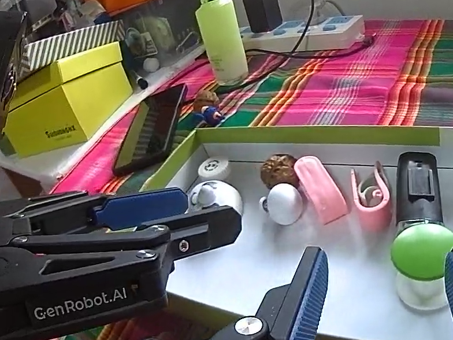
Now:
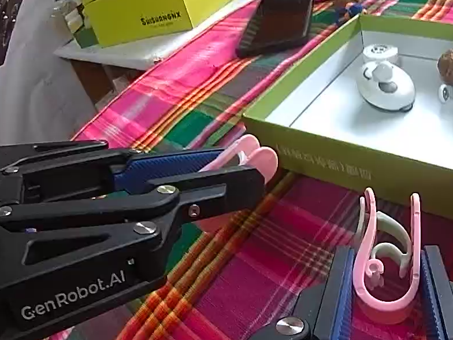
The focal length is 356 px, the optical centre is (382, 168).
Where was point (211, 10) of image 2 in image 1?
[103, 118]
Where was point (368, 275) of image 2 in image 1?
out of view
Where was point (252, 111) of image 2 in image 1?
hidden
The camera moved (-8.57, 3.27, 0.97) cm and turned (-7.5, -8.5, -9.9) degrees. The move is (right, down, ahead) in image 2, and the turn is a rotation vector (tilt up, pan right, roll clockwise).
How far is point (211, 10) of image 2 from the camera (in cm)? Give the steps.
Match in image 1: (103, 118)
Lens distortion: too large to triangulate
Estimated depth ≈ 44.6 cm
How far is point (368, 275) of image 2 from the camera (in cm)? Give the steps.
Match in image 1: out of view, so can't triangulate
Estimated depth ≈ 10.9 cm
